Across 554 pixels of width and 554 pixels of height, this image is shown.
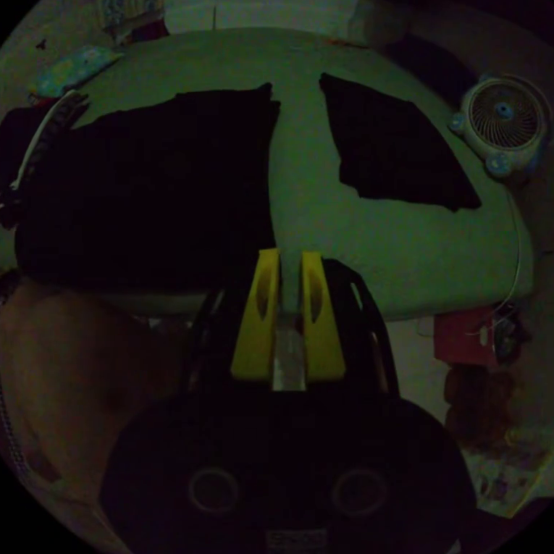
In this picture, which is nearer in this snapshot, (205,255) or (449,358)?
(205,255)

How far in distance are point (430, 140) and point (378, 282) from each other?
39.0cm

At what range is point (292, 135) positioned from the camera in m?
0.31

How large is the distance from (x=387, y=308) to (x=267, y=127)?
36.1cm

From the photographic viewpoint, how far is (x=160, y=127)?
1.005ft

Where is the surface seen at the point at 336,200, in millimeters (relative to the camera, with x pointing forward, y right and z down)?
(279, 86, -111)

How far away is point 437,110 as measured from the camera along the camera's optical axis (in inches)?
16.39

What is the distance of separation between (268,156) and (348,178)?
133mm

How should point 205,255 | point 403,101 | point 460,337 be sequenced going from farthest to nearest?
1. point 460,337
2. point 403,101
3. point 205,255

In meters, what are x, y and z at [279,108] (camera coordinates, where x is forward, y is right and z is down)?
(0.316, -0.002, -0.326)

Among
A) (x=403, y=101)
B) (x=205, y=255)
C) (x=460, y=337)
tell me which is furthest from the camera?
(x=460, y=337)

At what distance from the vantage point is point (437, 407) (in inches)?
28.69

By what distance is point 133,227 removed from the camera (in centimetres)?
25.0

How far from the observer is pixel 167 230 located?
0.25m

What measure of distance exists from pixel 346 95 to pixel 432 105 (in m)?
0.43

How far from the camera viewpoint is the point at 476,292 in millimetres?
283

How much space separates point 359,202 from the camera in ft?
0.92

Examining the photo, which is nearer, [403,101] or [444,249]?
[444,249]

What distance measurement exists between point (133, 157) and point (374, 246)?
44.0 centimetres

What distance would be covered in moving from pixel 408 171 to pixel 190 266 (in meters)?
0.39

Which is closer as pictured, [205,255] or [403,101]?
[205,255]

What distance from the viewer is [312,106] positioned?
337mm

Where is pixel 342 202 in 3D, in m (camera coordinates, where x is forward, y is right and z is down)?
(0.279, 0.096, -0.110)
